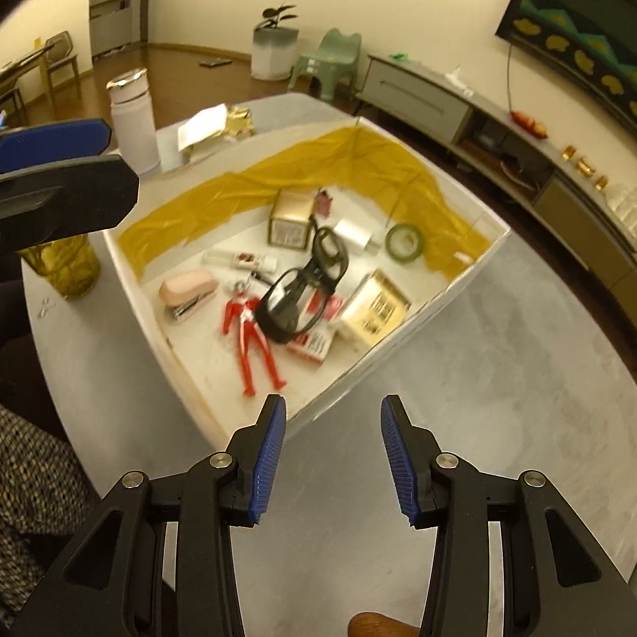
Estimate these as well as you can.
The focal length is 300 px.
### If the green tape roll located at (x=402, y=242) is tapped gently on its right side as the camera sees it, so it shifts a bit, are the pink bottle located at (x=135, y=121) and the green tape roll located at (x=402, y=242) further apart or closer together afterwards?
closer together

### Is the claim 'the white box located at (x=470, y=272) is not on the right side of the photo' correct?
no

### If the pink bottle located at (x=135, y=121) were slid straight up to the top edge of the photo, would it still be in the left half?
yes

